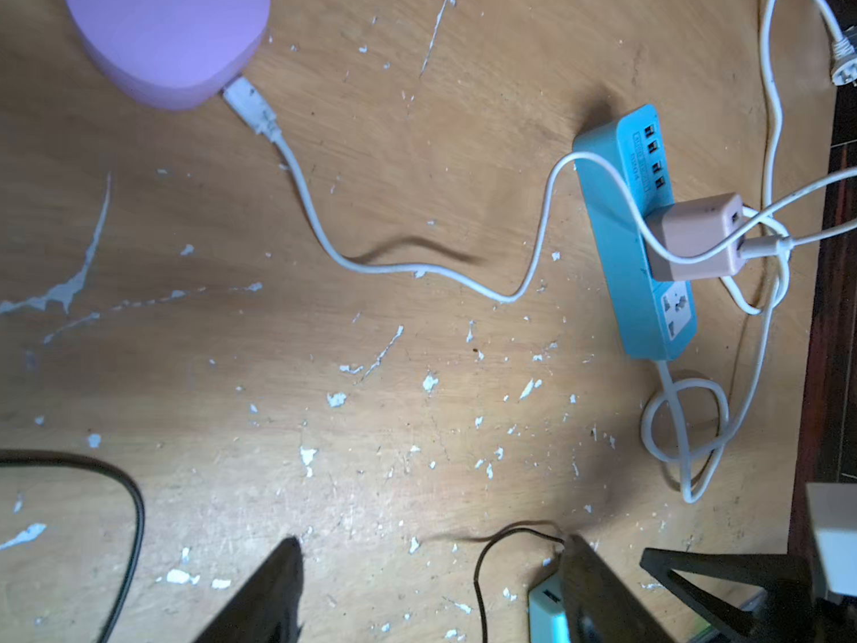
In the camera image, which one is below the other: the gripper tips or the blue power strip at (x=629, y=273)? The gripper tips appear below the blue power strip at (x=629, y=273) in the camera image.
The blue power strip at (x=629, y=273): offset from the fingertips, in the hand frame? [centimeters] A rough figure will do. Move the gripper 14 centimeters right, 1 centimeter up and 19 centimeters forward.
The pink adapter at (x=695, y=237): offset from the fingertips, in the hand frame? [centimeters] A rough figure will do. Move the gripper 15 centimeters right, 4 centimeters up and 16 centimeters forward.
